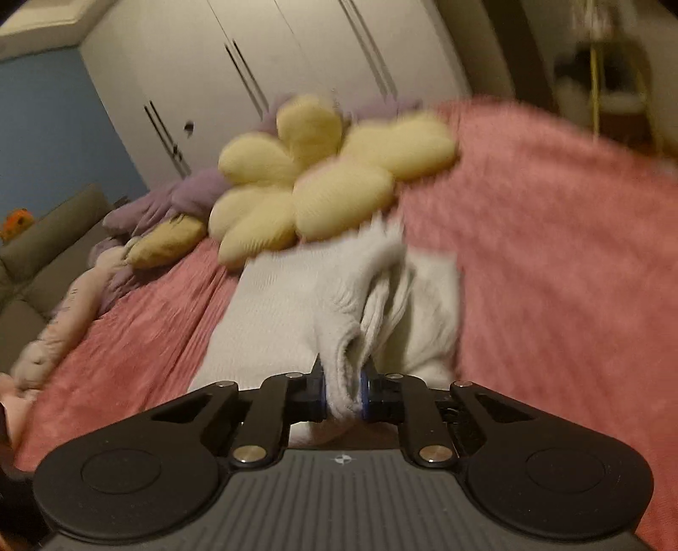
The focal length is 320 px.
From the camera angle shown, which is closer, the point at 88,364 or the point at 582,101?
the point at 88,364

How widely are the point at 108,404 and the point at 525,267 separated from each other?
57.2 cm

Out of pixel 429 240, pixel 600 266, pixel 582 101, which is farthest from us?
pixel 582 101

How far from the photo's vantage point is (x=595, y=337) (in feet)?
0.49

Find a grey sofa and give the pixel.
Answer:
(50, 237)

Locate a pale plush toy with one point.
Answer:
(63, 322)

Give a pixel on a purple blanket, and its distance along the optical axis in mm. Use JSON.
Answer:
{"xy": [191, 194], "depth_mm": 771}

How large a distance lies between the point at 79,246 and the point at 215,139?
1.20m

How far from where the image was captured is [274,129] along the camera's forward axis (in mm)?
679

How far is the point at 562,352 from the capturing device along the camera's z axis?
0.16 metres

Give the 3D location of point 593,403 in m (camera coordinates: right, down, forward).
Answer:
(0.133, 0.062, 0.121)

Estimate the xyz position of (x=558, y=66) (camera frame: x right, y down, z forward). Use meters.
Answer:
(1.400, -1.432, 1.309)

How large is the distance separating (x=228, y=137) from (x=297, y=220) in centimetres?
192.3

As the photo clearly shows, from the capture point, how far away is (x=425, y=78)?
64.28 inches

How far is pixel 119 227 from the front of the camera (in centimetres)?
98.2

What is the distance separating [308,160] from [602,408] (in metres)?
0.68

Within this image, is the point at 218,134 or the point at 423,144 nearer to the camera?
the point at 423,144

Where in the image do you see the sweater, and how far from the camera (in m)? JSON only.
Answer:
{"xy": [339, 305], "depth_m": 0.162}

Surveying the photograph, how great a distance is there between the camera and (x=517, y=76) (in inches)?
98.41

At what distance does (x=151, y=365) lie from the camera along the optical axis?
1.303 feet

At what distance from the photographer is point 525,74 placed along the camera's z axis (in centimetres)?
230.7
